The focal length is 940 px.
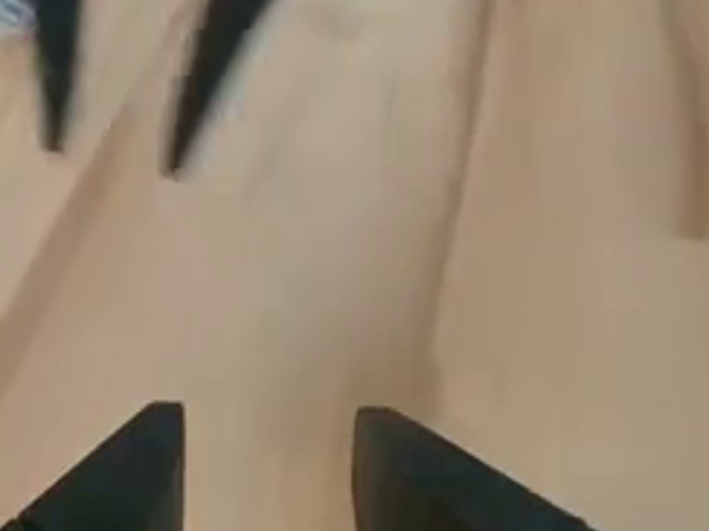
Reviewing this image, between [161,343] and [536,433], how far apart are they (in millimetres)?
113

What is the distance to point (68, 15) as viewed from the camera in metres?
0.17

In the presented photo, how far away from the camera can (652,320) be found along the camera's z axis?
29.8cm

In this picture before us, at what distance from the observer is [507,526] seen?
0.252 ft

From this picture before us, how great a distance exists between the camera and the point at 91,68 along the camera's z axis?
0.39 metres

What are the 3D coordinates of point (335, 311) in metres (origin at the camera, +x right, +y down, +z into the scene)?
(-0.007, 0.015, 0.300)

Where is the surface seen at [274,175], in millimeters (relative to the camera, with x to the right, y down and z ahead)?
(-30, -33, 344)

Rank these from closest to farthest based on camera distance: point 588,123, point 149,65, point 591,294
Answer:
point 591,294 < point 588,123 < point 149,65

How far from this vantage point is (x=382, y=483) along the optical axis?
9.2 cm

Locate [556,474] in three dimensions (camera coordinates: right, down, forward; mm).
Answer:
(52, 56, 261)

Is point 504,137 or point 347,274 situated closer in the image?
point 347,274

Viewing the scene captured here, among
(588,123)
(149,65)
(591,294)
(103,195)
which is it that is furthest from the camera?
(149,65)

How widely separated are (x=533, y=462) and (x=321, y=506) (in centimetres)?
5.8

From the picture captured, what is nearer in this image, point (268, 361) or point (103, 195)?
point (268, 361)

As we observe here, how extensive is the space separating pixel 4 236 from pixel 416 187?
0.15 m

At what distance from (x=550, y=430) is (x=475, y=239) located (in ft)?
0.25

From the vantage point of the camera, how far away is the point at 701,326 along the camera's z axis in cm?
29.6

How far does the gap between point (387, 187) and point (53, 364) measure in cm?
13.2

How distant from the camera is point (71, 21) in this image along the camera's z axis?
17.3cm

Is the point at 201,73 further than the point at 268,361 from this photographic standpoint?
No

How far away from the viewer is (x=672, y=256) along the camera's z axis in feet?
1.04

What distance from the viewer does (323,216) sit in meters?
0.33

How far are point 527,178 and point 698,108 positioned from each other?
0.07 m
